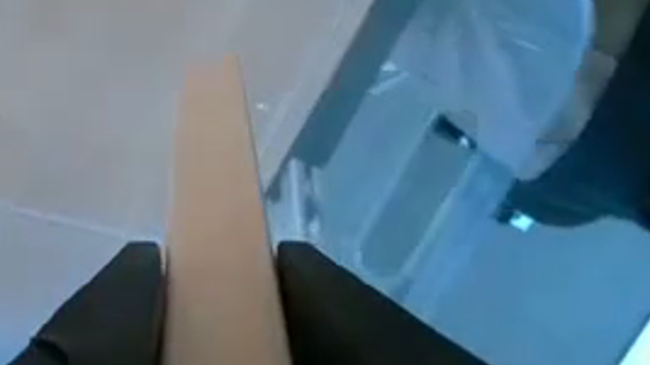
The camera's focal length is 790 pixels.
Distance, the surface at (76, 232) to the surface at (407, 188)? Answer in cm.
10.7 cm

Need depth of the surface at (458, 83) from the camera. Answer in cm.
25.4 cm

Depth estimate for the surface at (480, 79), please. Answer in cm.
24.8 cm

